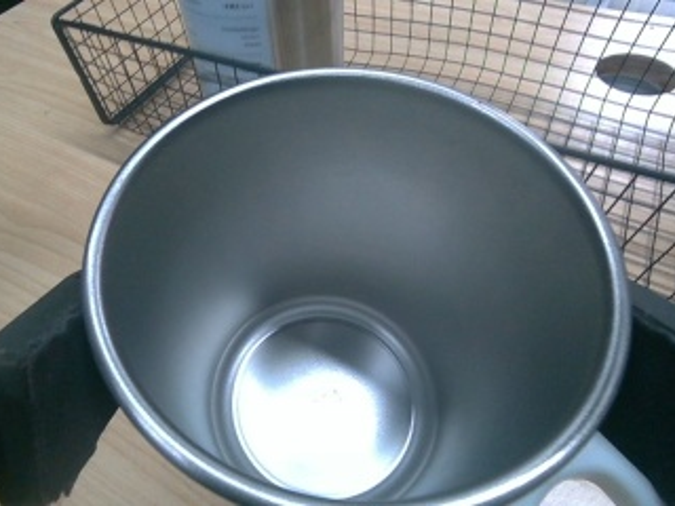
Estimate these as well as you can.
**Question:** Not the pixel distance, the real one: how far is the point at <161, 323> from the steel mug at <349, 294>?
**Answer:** 5.1 cm

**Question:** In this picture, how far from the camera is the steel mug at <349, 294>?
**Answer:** 12.0 cm

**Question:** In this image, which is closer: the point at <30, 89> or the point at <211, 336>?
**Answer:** the point at <211, 336>

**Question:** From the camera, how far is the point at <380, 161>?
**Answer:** 9.8 cm

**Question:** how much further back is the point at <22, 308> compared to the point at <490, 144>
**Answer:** 13.9 cm

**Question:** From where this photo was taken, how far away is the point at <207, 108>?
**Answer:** 8.3 cm

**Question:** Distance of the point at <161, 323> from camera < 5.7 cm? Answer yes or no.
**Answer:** no

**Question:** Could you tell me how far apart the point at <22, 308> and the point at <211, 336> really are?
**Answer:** 18.7 cm

